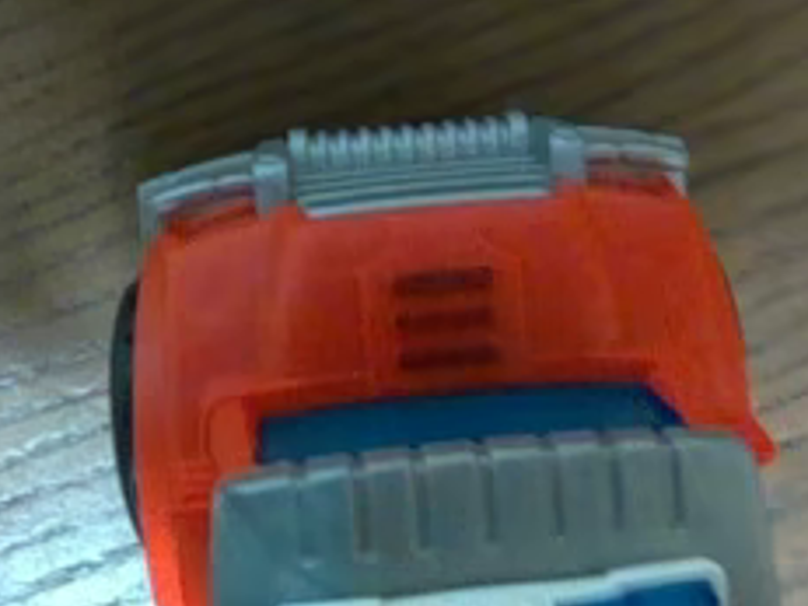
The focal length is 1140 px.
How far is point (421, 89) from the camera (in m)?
0.134
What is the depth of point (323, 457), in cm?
7.8
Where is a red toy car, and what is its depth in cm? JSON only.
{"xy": [442, 443], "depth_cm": 7.8}
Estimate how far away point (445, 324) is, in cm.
9.1
